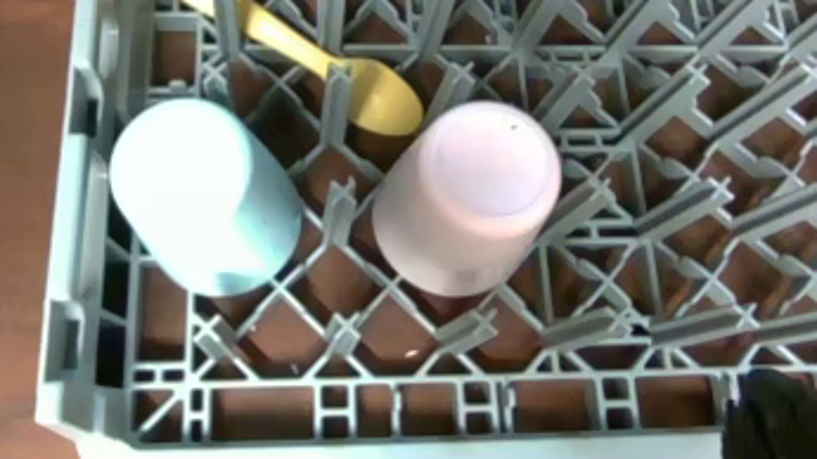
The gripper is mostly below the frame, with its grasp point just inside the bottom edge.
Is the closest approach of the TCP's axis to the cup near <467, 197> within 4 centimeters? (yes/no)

No.

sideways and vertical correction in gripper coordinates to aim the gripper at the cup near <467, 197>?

Right: 4.8 centimeters, then down: 6.3 centimeters.

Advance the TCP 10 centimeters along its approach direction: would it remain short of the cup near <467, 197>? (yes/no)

Yes.

